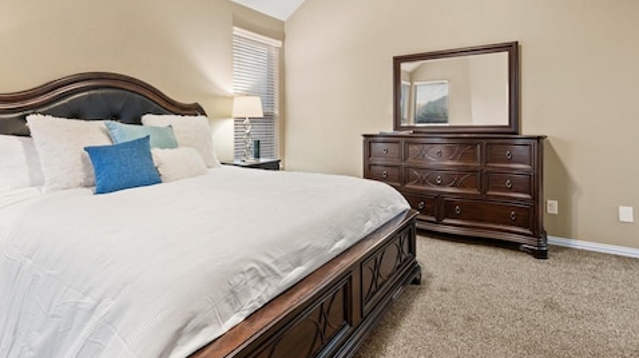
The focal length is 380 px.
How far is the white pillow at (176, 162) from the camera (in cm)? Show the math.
Opposite edges: (154, 164), (206, 164)
Actual span ≈ 36.6 cm
Span in the image = 206 − 154 = 52 px
Depth = focal length × actual span / span in the image = 380 × 36.6 / 52 = 267.5 cm
